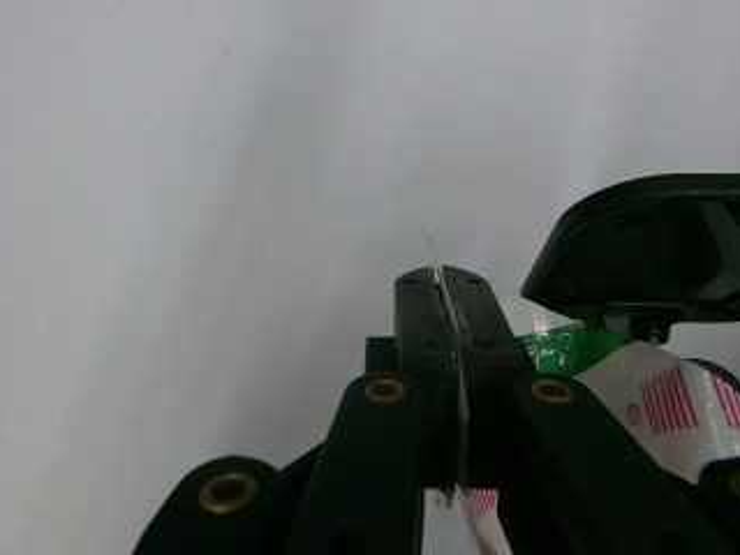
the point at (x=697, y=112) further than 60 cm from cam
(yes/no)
No.
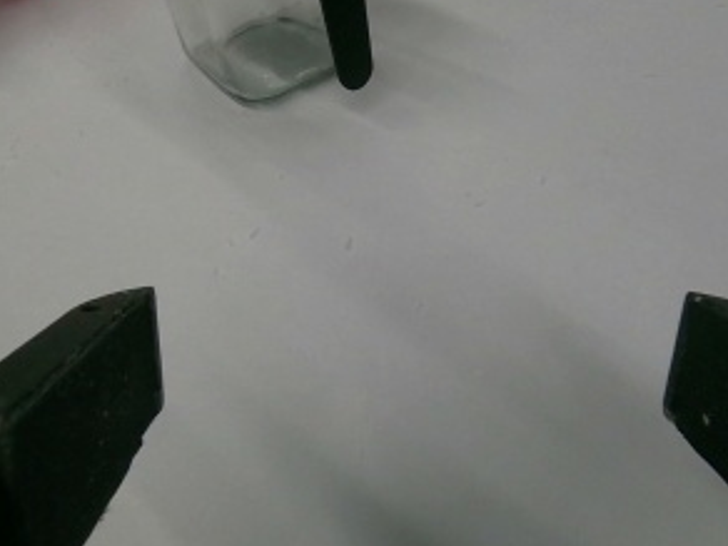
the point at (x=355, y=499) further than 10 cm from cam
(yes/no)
Yes.
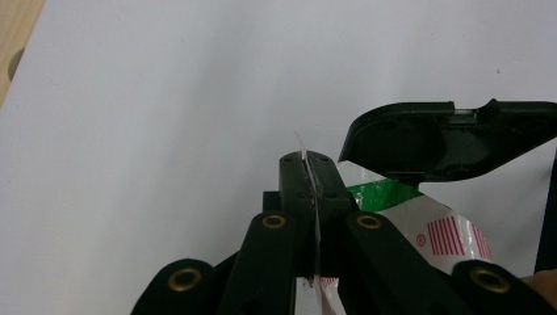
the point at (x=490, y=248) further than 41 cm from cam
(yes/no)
No.
